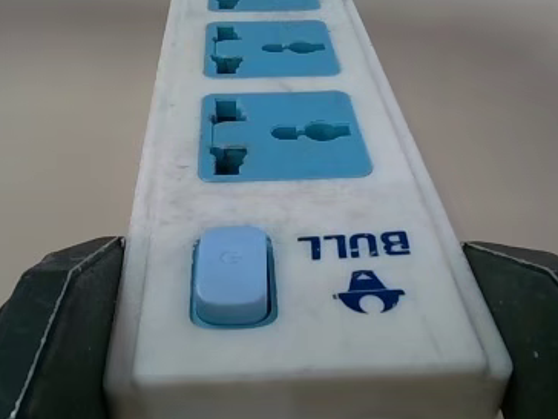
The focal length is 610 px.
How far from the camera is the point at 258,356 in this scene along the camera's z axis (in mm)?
78

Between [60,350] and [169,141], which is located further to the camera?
[169,141]

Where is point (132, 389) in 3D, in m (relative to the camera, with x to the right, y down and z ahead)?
(-0.018, 0.023, 0.076)

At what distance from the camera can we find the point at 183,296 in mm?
86

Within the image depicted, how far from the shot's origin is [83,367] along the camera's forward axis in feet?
0.240

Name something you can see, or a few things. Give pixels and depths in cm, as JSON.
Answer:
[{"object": "power strip", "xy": [285, 143], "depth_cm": 11.8}]

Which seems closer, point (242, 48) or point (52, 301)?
point (52, 301)

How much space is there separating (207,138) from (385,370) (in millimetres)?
60

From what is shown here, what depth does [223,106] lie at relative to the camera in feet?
0.428

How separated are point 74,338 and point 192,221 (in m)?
0.032

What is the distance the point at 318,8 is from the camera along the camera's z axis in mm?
171

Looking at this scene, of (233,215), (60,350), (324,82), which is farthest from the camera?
(324,82)

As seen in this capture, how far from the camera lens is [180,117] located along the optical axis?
0.125 meters

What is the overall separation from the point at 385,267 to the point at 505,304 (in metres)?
0.017

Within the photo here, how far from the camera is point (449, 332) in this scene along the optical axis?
0.082 metres

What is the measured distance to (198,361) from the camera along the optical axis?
3.06 inches

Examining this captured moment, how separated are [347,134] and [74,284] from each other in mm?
67

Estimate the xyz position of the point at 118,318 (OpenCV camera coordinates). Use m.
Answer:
(-0.023, 0.015, 0.084)
